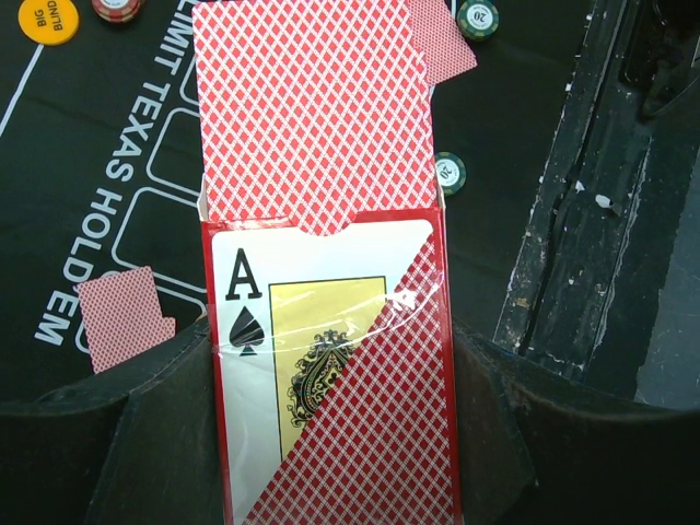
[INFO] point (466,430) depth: 3.4 centimetres
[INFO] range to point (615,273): 42.4 centimetres
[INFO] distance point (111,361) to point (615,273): 47.7 centimetres
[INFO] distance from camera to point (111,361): 35.5 centimetres
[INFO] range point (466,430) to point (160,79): 43.3 centimetres
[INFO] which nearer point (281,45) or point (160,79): Point (281,45)
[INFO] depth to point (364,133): 12.0 centimetres
